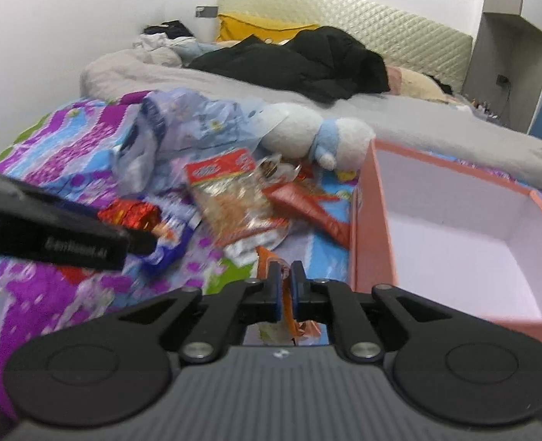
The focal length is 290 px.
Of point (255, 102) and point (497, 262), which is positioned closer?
point (497, 262)

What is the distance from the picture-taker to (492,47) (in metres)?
1.308

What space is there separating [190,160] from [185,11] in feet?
6.318

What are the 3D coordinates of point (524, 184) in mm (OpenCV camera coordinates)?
(783, -93, 622)

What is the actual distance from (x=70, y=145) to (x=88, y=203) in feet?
0.818

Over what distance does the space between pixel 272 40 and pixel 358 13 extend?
606 millimetres

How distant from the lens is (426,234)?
1.358 ft

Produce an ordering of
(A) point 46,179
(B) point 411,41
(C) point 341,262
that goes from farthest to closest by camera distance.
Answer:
1. (B) point 411,41
2. (A) point 46,179
3. (C) point 341,262

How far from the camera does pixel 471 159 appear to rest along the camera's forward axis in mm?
595

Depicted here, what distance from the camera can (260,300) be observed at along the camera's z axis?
9.4cm

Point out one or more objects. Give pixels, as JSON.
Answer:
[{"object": "empty pink box", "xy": [371, 238]}, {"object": "orange snack packet", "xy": [286, 298]}]

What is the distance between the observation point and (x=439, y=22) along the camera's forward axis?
1369 millimetres

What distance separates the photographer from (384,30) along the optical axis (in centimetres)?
145.2

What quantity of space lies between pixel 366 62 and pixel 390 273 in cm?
85.6

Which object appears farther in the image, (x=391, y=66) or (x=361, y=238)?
(x=391, y=66)

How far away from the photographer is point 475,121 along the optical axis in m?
0.792

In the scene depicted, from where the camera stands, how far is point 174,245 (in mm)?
288

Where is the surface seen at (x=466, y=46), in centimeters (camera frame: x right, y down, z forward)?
(136.3, -119.4, 136.6)
